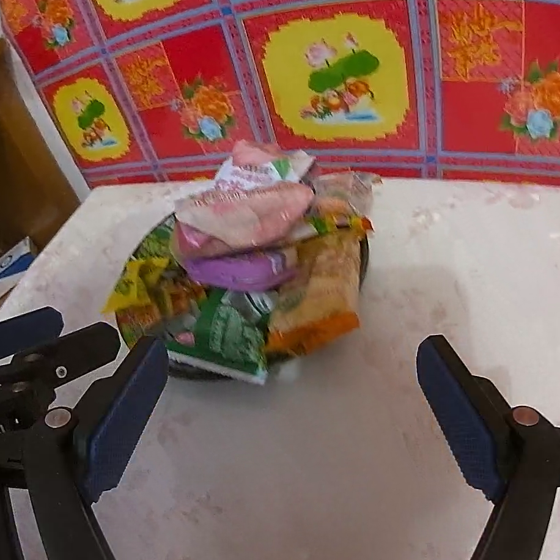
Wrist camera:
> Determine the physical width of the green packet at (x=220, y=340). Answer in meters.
Somewhere near 0.042 m.
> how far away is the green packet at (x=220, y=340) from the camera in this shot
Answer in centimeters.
17.8 cm or so.
